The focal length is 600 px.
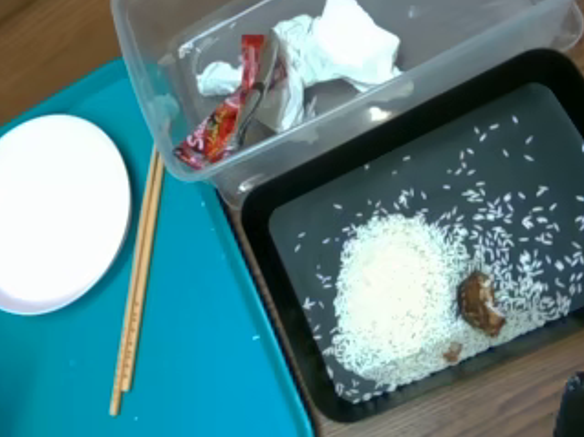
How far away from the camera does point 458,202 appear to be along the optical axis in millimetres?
461

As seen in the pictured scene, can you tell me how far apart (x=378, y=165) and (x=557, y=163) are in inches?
5.23

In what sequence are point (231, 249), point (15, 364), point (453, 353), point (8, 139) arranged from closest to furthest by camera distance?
point (453, 353)
point (231, 249)
point (15, 364)
point (8, 139)

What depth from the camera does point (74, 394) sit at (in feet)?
1.680

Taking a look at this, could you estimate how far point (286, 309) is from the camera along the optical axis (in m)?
0.472

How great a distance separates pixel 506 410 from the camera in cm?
42.8

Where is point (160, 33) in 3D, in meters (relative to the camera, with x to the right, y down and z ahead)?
(-0.119, -0.166, 0.522)

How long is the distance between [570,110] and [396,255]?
16.9 centimetres

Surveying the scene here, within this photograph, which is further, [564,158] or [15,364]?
[15,364]

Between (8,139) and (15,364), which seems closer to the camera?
(15,364)

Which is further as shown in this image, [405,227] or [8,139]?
[8,139]

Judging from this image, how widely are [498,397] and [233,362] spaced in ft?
0.654

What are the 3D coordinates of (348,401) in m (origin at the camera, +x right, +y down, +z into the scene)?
(0.042, 0.136, 0.454)

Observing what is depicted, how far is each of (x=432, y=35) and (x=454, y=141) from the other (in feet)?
0.308

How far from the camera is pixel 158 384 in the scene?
494 millimetres

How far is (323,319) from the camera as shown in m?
0.470

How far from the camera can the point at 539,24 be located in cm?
40.1

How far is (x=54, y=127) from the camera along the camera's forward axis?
0.563 meters

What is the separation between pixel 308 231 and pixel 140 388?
192 millimetres

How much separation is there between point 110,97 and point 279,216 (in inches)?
8.24

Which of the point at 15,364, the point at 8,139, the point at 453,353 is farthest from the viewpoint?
the point at 8,139

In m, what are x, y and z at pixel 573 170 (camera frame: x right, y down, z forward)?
(0.208, -0.035, 0.444)

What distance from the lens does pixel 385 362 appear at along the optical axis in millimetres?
452
